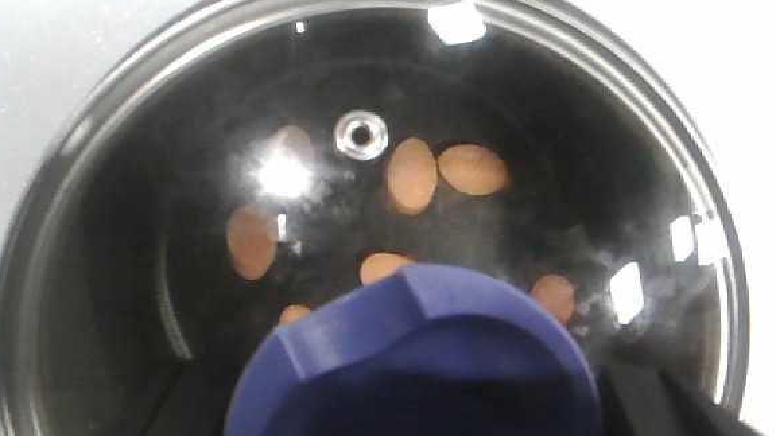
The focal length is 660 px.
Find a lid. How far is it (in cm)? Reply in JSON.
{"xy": [329, 128], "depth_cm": 22.4}
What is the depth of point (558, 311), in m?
0.23
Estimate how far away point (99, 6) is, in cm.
21.8
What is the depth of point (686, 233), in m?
0.17
